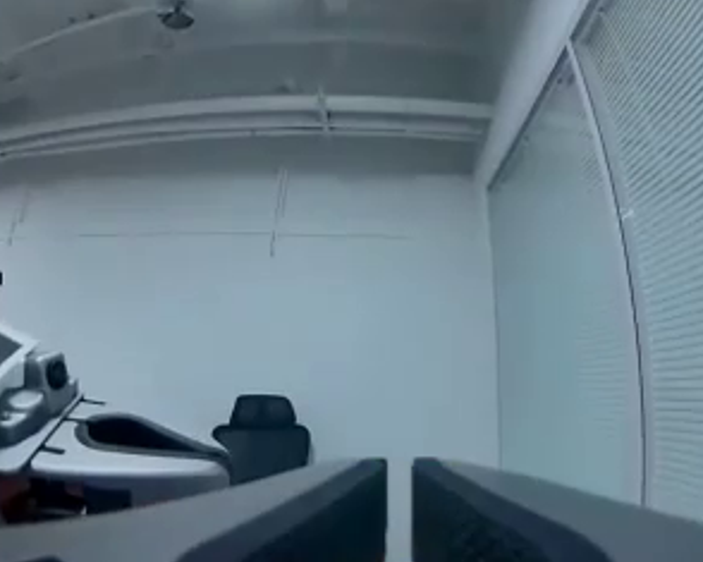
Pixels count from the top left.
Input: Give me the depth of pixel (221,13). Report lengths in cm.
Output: Looks like 213.0 cm.
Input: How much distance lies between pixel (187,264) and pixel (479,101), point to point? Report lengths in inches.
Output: Roughly 88.2 in in a straight line.
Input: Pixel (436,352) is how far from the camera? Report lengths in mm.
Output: It's roughly 2038 mm from the lens.
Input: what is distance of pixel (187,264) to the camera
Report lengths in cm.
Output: Its depth is about 239.5 cm.
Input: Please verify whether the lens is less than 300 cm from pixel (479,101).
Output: Yes
